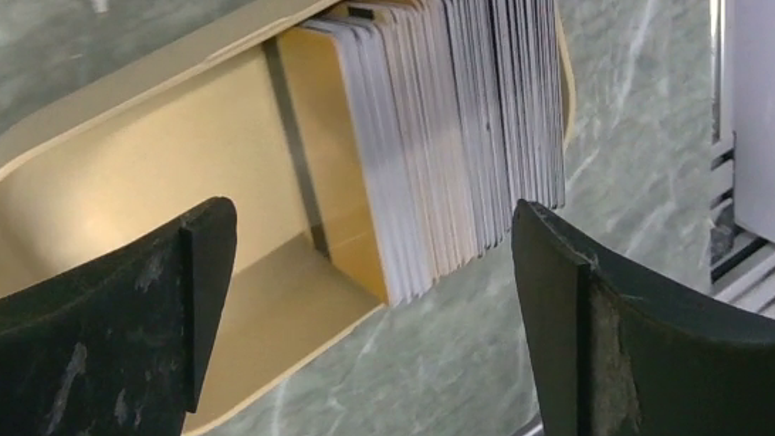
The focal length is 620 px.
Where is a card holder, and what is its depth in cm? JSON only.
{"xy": [178, 134], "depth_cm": 19.7}
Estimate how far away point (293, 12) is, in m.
0.163
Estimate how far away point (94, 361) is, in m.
0.081
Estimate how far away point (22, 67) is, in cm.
17.1
